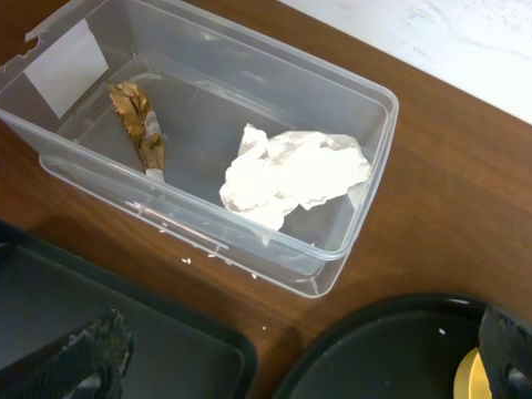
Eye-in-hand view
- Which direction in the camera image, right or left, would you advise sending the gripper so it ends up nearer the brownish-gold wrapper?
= left
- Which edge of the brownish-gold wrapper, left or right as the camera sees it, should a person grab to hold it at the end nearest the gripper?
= right
